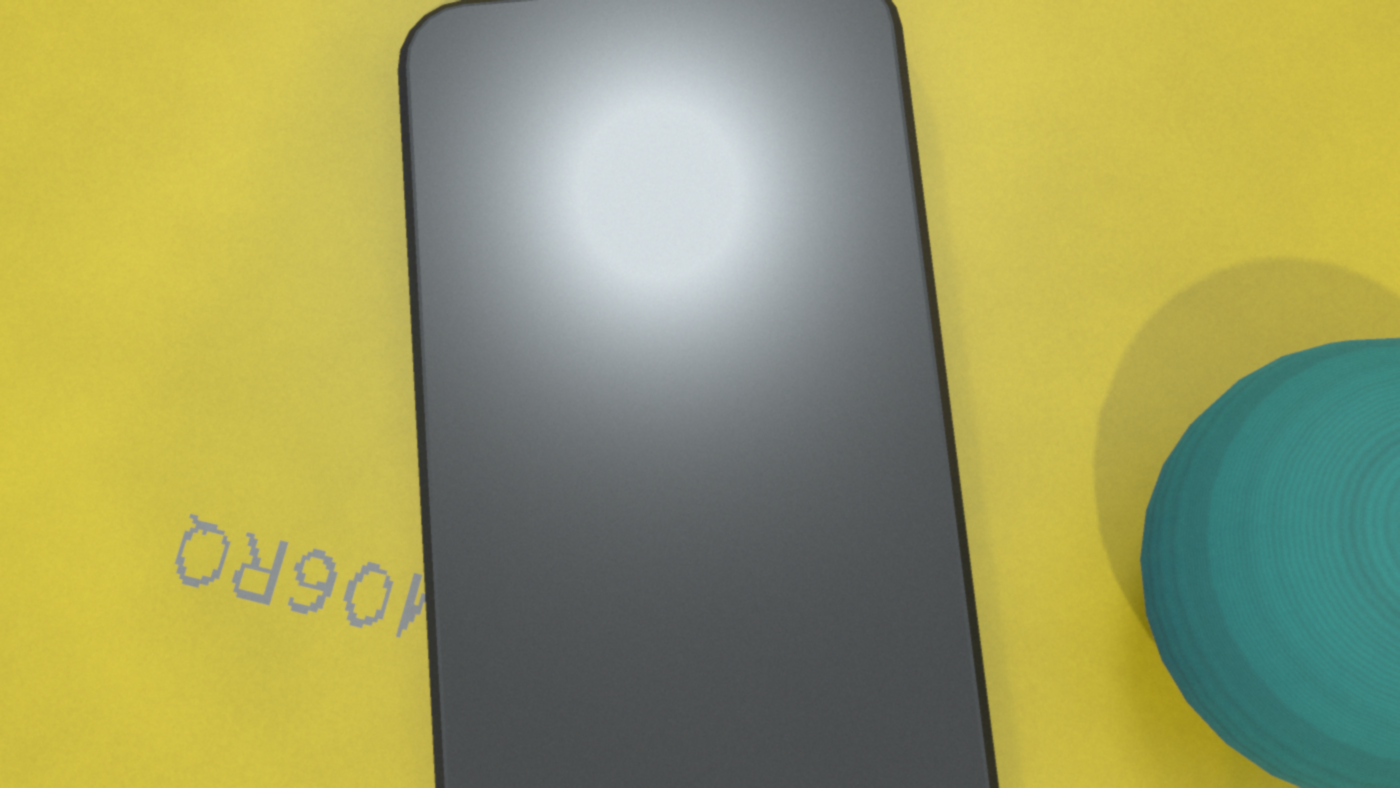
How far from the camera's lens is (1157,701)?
0.826ft

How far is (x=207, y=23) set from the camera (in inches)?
10.95

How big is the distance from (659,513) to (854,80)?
6.9cm

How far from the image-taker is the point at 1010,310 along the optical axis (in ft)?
0.872

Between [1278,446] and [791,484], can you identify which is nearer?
[1278,446]

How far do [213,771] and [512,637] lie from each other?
4.5 centimetres

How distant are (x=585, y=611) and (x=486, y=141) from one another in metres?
0.069

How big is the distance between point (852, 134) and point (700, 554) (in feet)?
0.210

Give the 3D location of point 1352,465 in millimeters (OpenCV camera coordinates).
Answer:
(72, 8, 205)

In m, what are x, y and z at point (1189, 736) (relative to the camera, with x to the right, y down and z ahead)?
(0.066, 0.046, 0.251)

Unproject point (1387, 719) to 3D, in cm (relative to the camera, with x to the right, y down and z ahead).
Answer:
(7.6, 3.6, 20.4)

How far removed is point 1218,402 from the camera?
8.96 inches

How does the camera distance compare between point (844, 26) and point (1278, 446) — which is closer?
point (1278, 446)

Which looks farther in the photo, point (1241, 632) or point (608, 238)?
point (608, 238)

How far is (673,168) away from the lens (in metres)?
0.263

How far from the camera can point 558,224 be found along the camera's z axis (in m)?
0.261

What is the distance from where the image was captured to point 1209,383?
0.862 ft

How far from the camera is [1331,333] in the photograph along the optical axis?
0.264 m

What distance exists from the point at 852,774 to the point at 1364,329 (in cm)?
9.8

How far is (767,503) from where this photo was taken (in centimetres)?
25.1

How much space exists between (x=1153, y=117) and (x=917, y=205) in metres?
0.040
